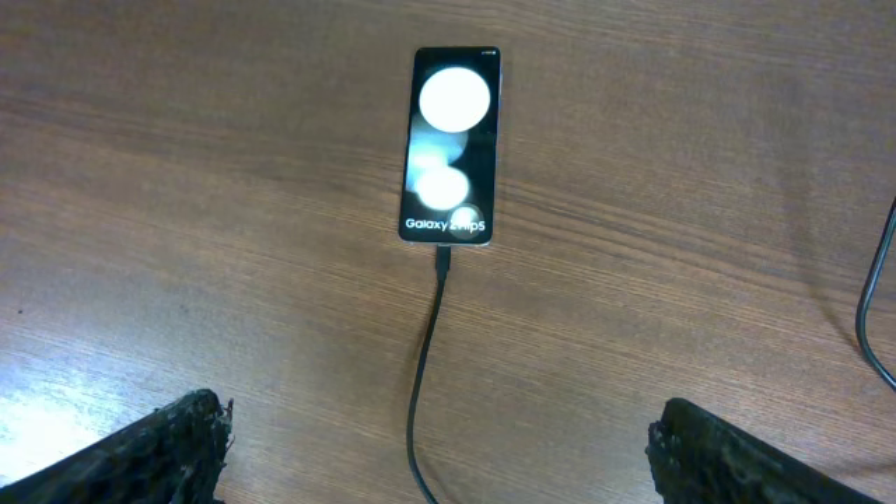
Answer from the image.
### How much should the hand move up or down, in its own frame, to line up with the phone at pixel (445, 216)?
down: 1.9 inches

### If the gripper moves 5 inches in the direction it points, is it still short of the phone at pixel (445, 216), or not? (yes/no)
yes

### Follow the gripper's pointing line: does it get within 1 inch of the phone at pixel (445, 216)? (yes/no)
no

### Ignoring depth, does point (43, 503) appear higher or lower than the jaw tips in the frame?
lower

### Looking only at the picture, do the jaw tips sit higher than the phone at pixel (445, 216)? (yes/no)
no

